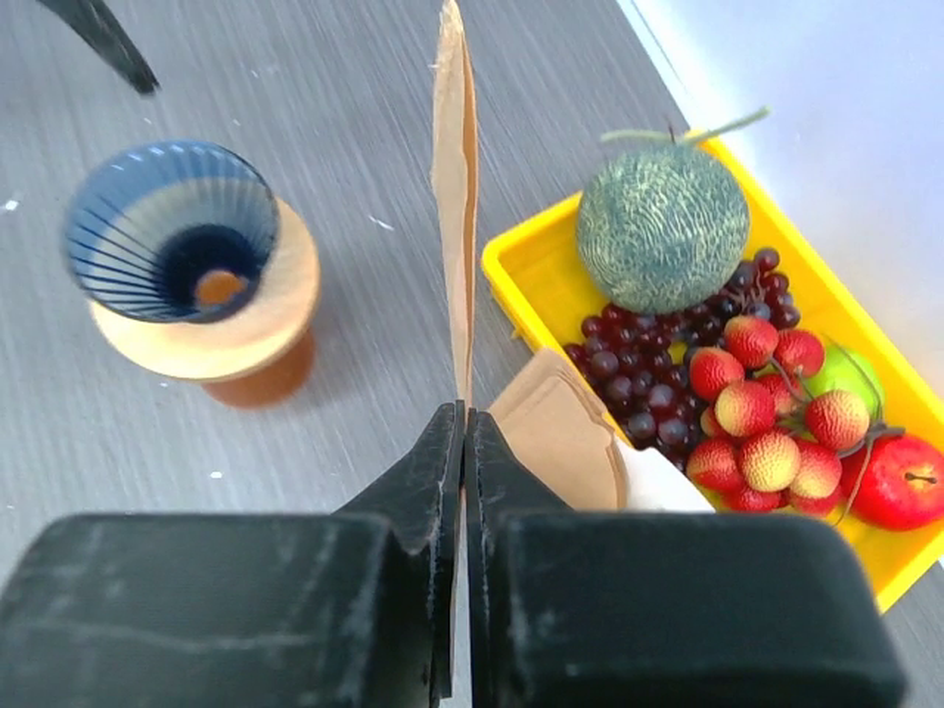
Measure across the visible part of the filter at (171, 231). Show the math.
Actual size ≈ 8.9 cm
Edges: (171, 140), (171, 320)
Size in pixels = 320 - 140 = 180 px
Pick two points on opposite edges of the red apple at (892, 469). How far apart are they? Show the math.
Actual size ≈ 6.8 cm
Edges: (892, 437), (892, 528)
Size in pixels = 528 - 437 = 91 px
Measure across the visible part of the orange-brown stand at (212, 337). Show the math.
Actual size ≈ 9.8 cm
Edges: (152, 370), (319, 279)
Size in pixels = √((319 - 152)² + (370 - 279)²) = 190 px
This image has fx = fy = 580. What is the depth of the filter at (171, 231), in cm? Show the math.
Depth = focal length × actual size / size in pixels = 580 × 8.9 / 180 = 28.7 cm
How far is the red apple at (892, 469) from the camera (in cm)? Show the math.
Depth = focal length × actual size / size in pixels = 580 × 6.8 / 91 = 43.3 cm
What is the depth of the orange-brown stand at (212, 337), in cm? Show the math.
Depth = focal length × actual size / size in pixels = 580 × 9.8 / 190 = 29.9 cm
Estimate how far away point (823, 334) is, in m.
0.486
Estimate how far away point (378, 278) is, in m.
0.482
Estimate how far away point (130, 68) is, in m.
0.135
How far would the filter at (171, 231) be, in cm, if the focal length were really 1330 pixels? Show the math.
Depth = focal length × actual size / size in pixels = 1330 × 8.9 / 180 = 65.8 cm
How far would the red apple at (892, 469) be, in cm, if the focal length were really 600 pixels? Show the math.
Depth = focal length × actual size / size in pixels = 600 × 6.8 / 91 = 44.8 cm
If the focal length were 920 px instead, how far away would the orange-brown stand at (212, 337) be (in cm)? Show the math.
Depth = focal length × actual size / size in pixels = 920 × 9.8 / 190 = 47.5 cm
